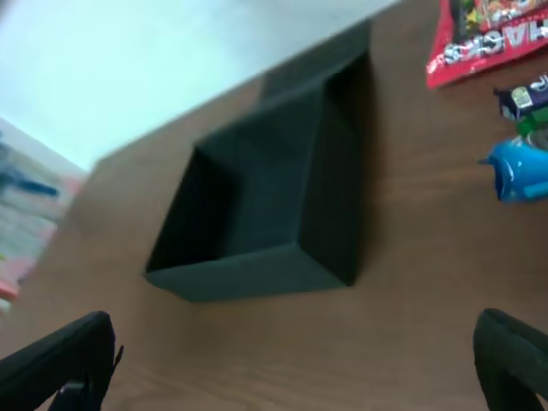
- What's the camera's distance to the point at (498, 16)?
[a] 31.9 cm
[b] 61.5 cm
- a
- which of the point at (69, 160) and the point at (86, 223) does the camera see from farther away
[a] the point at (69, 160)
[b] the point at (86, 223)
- a
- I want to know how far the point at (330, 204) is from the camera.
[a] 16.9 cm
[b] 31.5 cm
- b
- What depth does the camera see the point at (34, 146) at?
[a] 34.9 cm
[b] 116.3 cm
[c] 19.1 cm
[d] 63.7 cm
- b
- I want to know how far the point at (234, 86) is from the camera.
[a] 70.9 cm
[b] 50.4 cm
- a
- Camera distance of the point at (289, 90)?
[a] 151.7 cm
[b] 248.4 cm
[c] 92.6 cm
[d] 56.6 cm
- d
